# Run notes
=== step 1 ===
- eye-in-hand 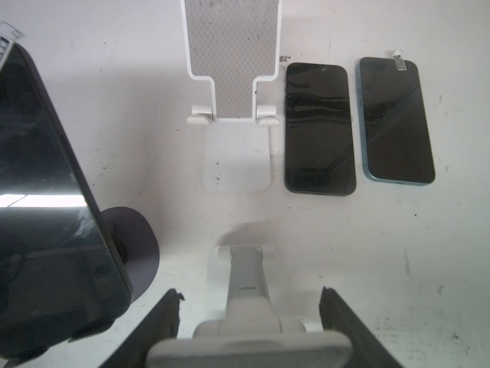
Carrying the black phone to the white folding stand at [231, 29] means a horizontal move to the left in the frame.
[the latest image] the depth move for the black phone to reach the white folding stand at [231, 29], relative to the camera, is closer
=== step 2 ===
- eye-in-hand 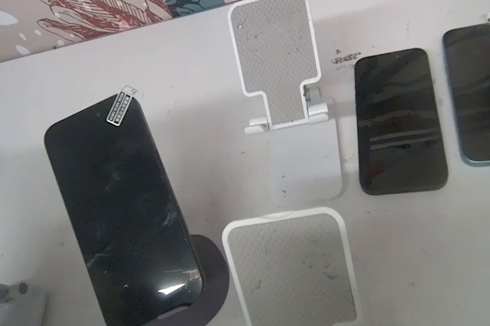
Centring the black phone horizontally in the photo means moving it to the left.
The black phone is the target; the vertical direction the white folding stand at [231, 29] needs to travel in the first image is down.
